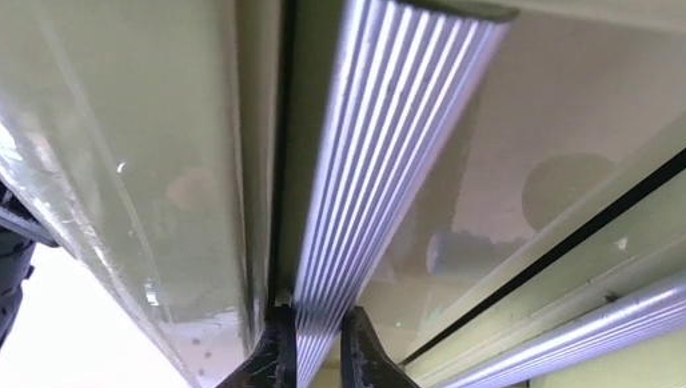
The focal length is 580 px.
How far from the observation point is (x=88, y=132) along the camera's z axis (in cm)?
6.4

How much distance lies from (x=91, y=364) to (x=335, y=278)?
2.624 feet

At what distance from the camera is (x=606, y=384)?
21.4 centimetres

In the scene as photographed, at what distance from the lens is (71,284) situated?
0.741 meters

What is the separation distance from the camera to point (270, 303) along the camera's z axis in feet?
0.414

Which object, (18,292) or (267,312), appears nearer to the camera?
(267,312)

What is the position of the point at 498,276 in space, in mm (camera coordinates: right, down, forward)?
(37, 20, 138)

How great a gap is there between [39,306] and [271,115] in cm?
79.8

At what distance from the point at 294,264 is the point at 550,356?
0.278 feet

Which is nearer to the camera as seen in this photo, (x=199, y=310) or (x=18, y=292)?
(x=199, y=310)

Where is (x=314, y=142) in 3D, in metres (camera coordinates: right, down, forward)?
(-0.004, -0.006, 0.074)

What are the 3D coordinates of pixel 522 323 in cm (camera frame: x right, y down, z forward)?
(4.8, 3.5, 15.3)

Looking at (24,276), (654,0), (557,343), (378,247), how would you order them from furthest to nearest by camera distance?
(24,276), (557,343), (378,247), (654,0)

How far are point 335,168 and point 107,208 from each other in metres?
0.033

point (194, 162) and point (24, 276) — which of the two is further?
point (24, 276)

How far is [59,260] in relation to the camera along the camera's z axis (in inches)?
28.60

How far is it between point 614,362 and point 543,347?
8.5 cm

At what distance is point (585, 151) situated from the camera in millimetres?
84

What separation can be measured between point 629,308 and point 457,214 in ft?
0.150

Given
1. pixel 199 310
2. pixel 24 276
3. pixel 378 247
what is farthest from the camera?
pixel 24 276

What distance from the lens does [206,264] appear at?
0.313 feet

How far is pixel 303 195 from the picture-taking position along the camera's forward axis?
0.086m

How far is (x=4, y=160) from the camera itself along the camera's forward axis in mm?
70
